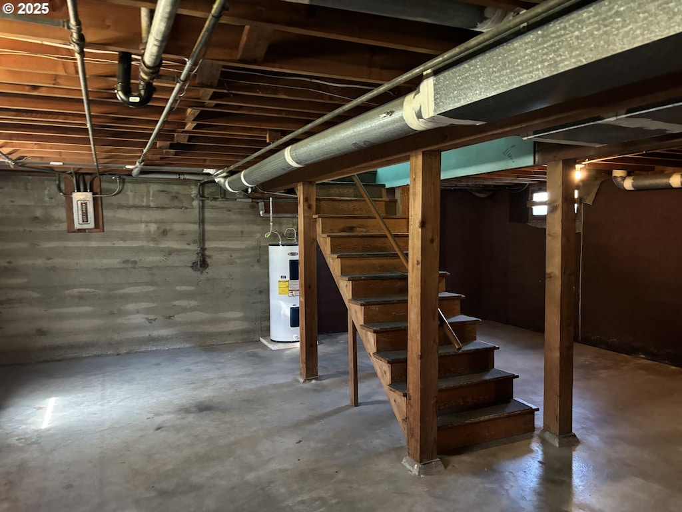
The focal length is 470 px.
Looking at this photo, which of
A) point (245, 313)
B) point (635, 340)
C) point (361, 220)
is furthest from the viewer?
point (245, 313)

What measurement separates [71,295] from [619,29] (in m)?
5.65

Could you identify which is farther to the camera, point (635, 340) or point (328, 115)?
point (635, 340)

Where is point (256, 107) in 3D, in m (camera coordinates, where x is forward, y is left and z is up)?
(2.57, 0.46, 0.81)

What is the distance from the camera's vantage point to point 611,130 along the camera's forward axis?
215 centimetres

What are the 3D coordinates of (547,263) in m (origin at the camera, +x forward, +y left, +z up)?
(3.00, -1.31, -0.04)

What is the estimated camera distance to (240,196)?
19.4 feet

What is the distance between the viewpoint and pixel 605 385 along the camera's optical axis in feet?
13.6

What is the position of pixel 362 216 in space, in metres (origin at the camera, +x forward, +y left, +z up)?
(4.17, -0.19, 0.35)

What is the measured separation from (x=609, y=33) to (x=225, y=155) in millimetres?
3612

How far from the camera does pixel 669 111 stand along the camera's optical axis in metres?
1.77

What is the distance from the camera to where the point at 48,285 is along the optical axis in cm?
518

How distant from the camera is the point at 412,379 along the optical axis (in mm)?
2684

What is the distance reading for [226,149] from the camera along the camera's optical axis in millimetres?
3840

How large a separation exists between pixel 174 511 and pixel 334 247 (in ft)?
7.22

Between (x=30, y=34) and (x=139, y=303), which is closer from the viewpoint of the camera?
(x=30, y=34)

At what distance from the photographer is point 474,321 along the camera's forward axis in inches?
135

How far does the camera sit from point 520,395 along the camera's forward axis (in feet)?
12.9

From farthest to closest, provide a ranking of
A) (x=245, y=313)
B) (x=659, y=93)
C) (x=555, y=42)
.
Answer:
(x=245, y=313)
(x=659, y=93)
(x=555, y=42)

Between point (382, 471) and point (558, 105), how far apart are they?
2091 mm

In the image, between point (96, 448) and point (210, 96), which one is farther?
point (96, 448)

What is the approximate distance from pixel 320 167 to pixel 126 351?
3.42 metres

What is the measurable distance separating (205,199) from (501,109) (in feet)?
15.6
